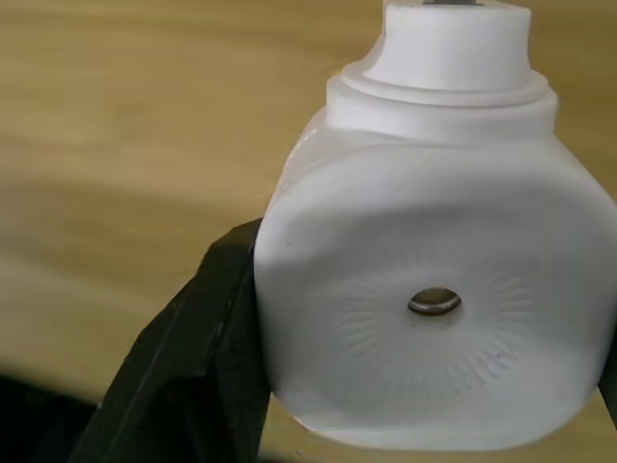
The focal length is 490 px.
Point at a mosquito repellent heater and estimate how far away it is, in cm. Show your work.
Pixel: (442, 303)
Endpoints: (381, 446), (527, 10)
Size in pixels = √((527 - 381)² + (446 - 10)²) = 460 px
Real size ≈ 7.3 cm
Distance = focal length · real size / size in pixels = 490 · 7.3 / 460 = 7.8 cm
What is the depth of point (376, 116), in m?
0.069
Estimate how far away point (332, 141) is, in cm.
7.3
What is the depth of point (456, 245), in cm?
6.7
